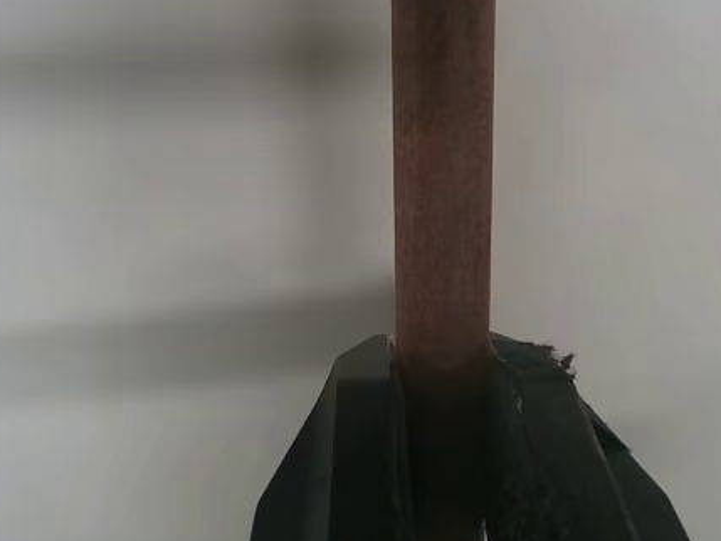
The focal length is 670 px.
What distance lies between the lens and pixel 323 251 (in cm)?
13.2

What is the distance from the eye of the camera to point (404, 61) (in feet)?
0.259

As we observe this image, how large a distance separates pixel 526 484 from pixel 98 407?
3.49 inches

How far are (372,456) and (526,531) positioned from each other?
1.8 centimetres

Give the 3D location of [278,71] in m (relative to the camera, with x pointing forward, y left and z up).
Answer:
(0.128, 0.016, 0.038)

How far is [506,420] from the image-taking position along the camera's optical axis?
75 mm

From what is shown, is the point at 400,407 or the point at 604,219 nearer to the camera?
the point at 400,407

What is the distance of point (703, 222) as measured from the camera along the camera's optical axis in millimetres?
146

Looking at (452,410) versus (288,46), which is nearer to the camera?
(452,410)

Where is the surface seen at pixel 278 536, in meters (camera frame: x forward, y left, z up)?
(0.064, 0.008, -0.026)

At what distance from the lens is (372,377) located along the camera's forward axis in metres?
0.081

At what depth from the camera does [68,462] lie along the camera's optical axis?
125 mm

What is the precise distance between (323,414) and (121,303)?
6.5 centimetres

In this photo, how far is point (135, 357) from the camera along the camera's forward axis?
12.6cm

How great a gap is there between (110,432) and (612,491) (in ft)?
0.313

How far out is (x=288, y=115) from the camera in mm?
129
